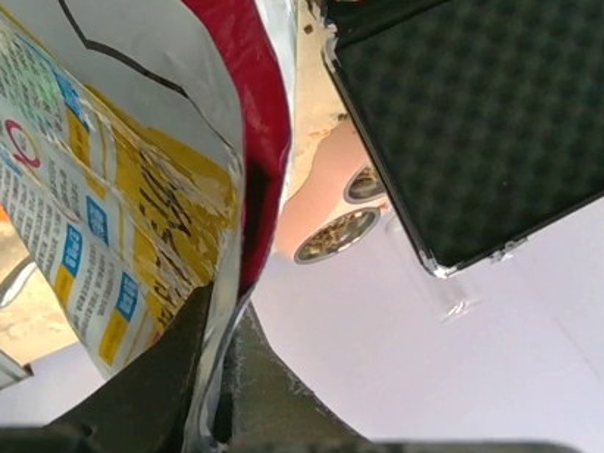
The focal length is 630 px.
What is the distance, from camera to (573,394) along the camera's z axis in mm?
950

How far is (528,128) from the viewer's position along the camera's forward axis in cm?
52.6

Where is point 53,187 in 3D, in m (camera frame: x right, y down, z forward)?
(-0.077, -0.012, 0.190)

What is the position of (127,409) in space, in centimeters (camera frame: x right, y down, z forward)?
(-2.2, 2.3, 7.8)

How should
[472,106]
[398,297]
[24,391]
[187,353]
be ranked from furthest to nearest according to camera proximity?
1. [398,297]
2. [24,391]
3. [472,106]
4. [187,353]

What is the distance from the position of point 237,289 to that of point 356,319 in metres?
0.87

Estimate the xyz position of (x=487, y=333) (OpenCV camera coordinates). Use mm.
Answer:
(274, 158, 974)

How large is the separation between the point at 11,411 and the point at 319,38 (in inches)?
26.71

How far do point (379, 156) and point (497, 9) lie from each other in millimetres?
166

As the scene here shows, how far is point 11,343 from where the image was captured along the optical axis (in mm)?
776

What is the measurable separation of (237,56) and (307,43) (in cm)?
46.3

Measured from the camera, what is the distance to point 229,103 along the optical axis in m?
0.10

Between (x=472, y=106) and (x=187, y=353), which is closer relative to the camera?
(x=187, y=353)

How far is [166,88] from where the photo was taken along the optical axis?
118 millimetres

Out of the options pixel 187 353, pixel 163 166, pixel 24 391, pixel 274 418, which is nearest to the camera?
pixel 274 418

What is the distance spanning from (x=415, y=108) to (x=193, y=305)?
413 millimetres

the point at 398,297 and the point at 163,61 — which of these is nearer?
the point at 163,61

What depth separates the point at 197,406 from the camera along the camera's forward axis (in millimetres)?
81

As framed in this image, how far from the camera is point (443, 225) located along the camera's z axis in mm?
505

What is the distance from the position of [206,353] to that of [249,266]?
0.02 metres

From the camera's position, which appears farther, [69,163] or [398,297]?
[398,297]

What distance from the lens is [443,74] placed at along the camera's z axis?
20.27 inches

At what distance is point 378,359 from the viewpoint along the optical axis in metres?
0.94
